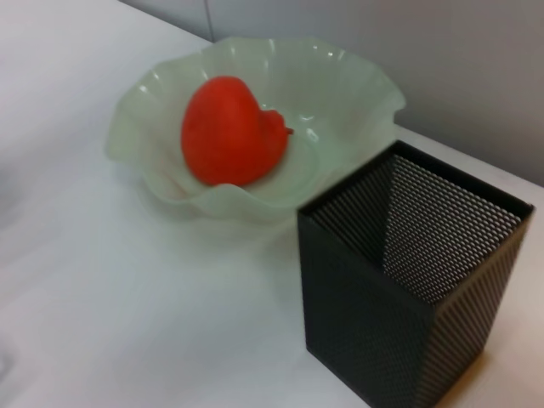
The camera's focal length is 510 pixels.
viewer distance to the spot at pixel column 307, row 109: 45.4 centimeters.
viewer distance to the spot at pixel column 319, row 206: 23.1 centimeters.
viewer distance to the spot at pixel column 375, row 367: 24.3 centimeters.
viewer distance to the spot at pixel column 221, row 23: 57.5 centimeters.
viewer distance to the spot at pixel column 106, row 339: 31.3 centimeters.
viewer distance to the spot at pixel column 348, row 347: 25.3 centimeters.
